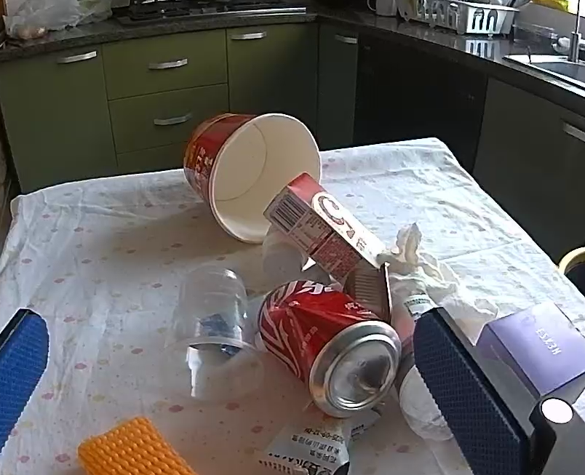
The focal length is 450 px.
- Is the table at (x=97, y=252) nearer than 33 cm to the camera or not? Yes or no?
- No.
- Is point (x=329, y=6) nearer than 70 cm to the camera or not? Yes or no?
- No.
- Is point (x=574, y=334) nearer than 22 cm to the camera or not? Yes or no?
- No.
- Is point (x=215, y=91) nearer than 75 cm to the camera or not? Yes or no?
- No.
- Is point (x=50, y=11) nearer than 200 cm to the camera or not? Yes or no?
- Yes.
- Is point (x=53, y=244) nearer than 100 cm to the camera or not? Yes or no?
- Yes.
